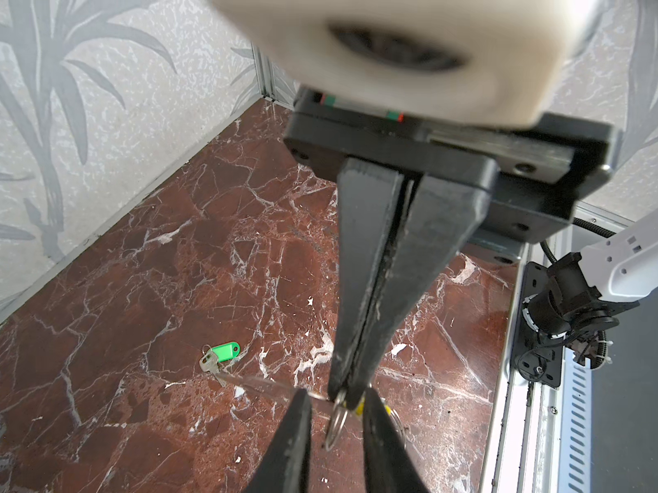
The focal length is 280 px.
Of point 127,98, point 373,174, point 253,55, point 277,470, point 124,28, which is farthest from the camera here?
point 253,55

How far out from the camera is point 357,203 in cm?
8.8

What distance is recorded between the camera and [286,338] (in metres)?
0.44

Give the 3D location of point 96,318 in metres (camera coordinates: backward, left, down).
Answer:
(-0.445, 0.364, 0.105)

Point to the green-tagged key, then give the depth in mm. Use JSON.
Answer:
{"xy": [221, 354], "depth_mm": 421}

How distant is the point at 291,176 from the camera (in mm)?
613

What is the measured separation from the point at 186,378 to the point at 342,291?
0.41 meters

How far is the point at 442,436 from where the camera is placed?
37.9 centimetres

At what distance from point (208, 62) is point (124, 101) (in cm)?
21.0

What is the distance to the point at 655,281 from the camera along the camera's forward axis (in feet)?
0.96

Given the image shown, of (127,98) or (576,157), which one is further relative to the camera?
(127,98)

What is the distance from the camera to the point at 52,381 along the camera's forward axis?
0.40 metres

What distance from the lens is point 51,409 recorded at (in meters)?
0.38

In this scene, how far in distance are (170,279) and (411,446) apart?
44.6 cm

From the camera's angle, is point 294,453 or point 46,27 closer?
point 294,453

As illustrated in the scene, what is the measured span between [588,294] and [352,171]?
40.7 centimetres

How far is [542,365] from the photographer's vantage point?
1.363ft

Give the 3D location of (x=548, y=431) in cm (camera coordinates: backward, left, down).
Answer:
(-38.4, -31.2, 24.5)
